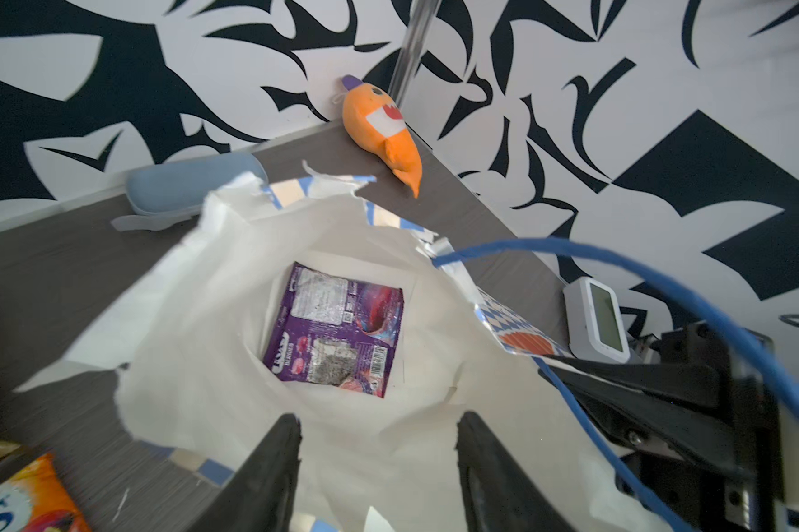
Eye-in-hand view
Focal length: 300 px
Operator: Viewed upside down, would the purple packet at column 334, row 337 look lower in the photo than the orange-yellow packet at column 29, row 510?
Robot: yes
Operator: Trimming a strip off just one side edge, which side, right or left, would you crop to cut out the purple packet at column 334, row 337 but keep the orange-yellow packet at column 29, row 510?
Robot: right
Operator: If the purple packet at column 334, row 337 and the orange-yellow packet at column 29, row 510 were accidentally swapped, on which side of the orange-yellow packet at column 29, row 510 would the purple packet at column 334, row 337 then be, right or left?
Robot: left
